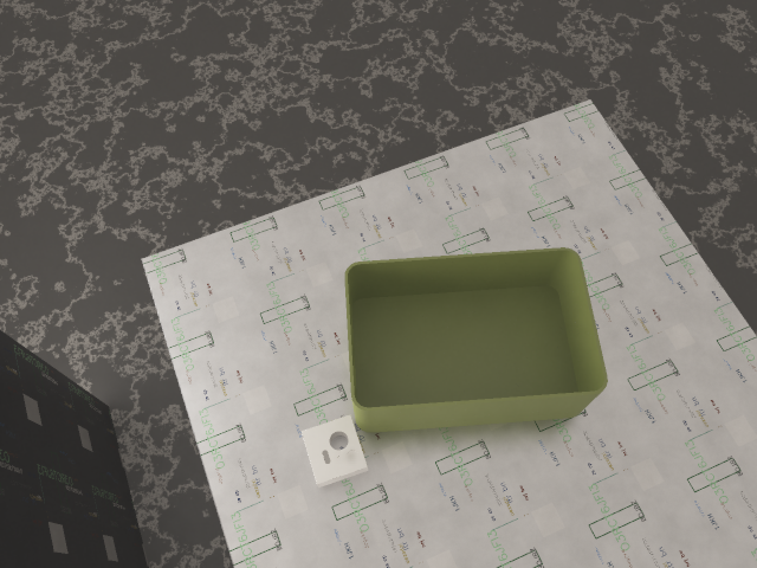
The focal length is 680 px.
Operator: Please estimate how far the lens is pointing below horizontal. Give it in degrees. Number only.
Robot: 65
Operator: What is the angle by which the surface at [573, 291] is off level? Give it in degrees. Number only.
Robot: 90
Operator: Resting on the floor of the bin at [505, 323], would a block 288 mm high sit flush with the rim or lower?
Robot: no
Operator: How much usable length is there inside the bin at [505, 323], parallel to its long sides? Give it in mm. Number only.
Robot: 373
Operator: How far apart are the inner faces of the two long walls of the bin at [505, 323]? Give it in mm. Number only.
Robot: 237
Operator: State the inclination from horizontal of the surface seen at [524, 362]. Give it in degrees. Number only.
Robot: 0
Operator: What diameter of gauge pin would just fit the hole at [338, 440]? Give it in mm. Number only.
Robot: 30
